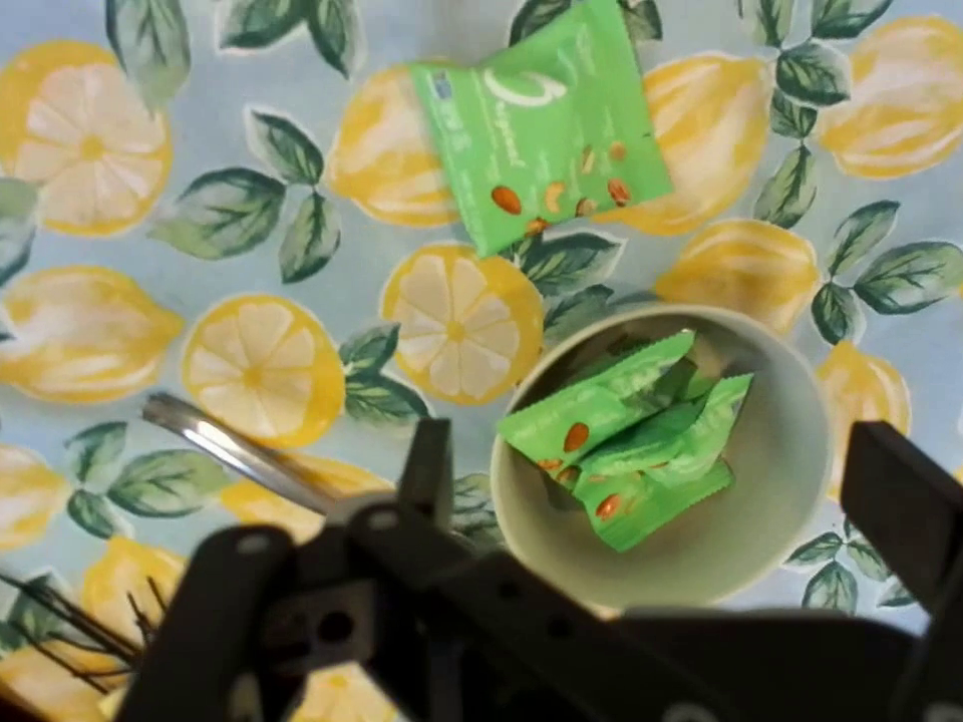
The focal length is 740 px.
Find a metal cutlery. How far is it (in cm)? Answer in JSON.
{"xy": [237, 452], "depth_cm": 35.5}
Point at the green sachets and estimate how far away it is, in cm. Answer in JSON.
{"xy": [642, 441], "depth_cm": 31.0}
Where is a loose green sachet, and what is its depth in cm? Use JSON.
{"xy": [547, 131], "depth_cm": 29.8}
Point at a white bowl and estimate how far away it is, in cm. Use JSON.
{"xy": [756, 521], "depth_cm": 33.0}
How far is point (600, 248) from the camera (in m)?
0.34
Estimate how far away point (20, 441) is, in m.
0.35
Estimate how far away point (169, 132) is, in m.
0.31
